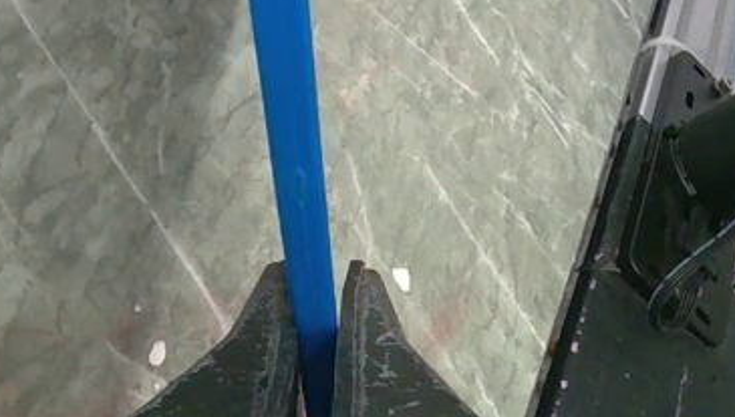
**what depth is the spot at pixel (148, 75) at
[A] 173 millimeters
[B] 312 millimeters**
[B]

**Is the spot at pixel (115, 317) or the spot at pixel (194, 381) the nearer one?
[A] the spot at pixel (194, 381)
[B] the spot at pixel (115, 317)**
[A]

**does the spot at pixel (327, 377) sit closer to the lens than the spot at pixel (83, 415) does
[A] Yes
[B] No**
[A]

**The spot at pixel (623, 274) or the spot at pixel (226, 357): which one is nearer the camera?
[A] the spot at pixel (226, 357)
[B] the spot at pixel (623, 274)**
[A]

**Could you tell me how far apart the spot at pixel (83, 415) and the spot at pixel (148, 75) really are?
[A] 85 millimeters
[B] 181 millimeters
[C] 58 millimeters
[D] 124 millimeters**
[D]

